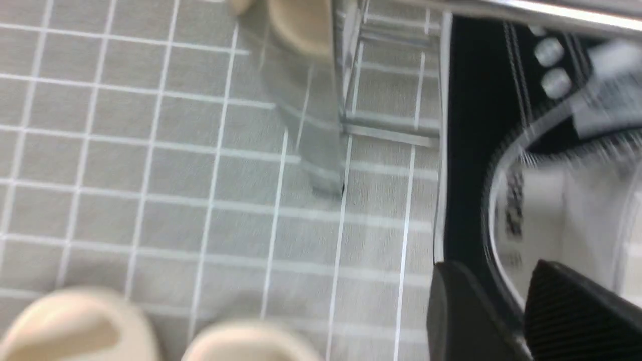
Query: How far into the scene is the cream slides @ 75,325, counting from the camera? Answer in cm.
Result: 29.6 centimetres
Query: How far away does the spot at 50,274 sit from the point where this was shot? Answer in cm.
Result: 32.6 centimetres
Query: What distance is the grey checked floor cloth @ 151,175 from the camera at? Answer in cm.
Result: 33.6 centimetres
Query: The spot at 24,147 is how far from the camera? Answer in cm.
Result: 34.0 centimetres
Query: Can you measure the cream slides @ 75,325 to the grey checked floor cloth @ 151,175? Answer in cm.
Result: 11.2 centimetres
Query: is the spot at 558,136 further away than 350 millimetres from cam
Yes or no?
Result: no
